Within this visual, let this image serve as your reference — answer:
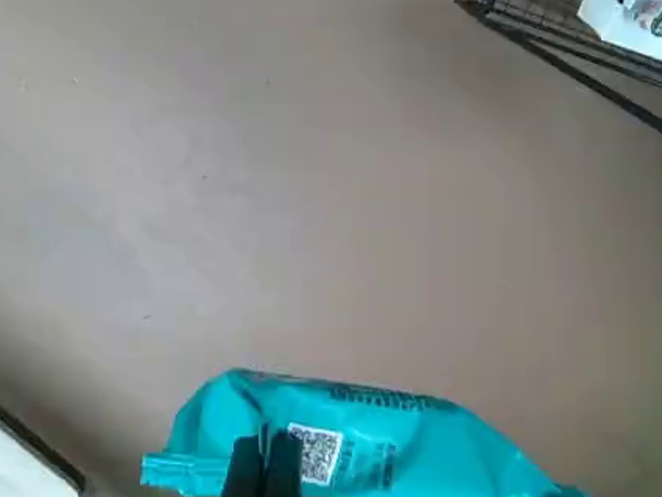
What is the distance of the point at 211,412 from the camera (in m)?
0.16

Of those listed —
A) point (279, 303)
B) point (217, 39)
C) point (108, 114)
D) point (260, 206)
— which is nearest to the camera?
point (217, 39)

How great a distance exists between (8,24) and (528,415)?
0.55 m

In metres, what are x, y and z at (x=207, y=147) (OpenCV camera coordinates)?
(-0.091, -0.074, 0.441)

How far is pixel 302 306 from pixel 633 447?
0.37m

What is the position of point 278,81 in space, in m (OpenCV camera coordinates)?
(-0.037, -0.115, 0.416)

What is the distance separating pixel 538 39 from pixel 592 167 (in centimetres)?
10.9

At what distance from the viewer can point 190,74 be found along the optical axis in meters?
0.41

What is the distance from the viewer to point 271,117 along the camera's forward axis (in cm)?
43.0

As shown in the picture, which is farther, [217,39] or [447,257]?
[447,257]

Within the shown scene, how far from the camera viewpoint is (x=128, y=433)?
1.977 feet

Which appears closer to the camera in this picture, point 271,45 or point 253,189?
point 271,45

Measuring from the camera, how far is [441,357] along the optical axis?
55.0cm

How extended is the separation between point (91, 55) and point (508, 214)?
32.6 cm

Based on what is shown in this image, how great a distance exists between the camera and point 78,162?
44.6 centimetres

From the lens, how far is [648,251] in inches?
19.35

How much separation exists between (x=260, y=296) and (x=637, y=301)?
1.044ft

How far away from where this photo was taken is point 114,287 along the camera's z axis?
507mm

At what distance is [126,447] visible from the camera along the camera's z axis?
0.61 meters

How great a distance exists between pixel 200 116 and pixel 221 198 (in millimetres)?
67

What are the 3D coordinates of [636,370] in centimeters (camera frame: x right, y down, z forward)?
(27.7, 11.1, 55.8)

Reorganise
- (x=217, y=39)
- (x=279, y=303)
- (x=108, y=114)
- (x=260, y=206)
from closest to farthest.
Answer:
(x=217, y=39) → (x=108, y=114) → (x=260, y=206) → (x=279, y=303)

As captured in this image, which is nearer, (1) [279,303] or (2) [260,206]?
(2) [260,206]
